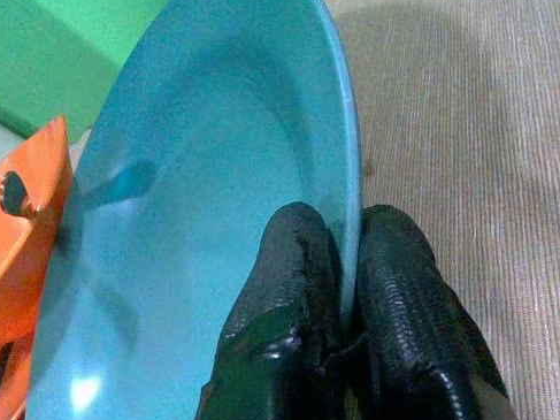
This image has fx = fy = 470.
Input: Depth reading at pixel (71, 406)?
Output: 20.6 cm.
Input: Please report the distance between the lens and pixel (523, 282).
Output: 12.0 cm.
Input: Estimate the distance between the camera and pixel (362, 315).
Output: 7.0 cm.
Input: Tell me which of pixel (224, 340) and pixel (434, 210) sits nearer to the lens.
Output: Pixel (224, 340).
